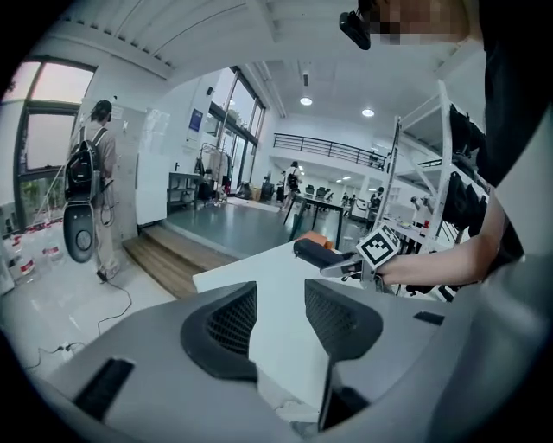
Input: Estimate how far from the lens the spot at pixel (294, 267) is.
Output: about 0.576m
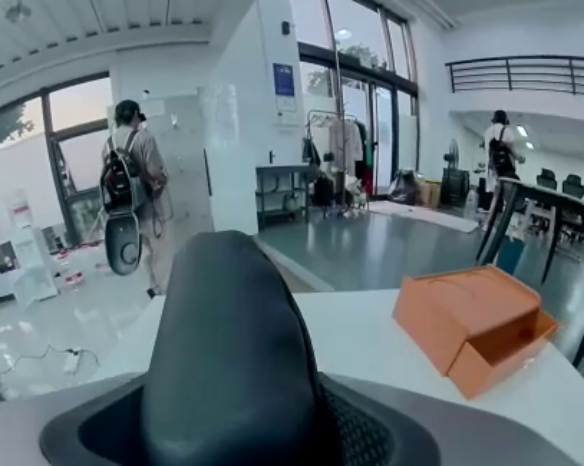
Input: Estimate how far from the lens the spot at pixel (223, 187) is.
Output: about 2.244m
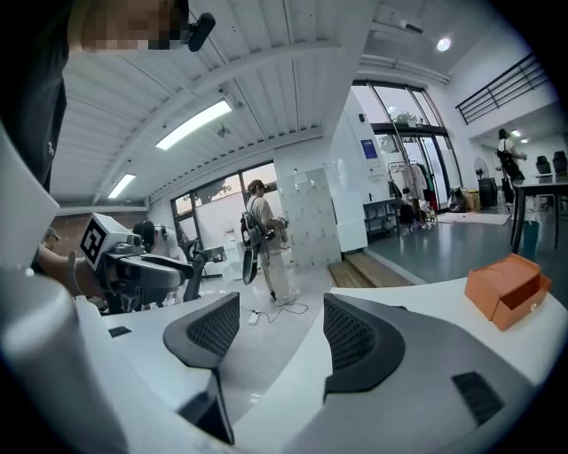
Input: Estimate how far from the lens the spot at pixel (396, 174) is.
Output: about 2.422m
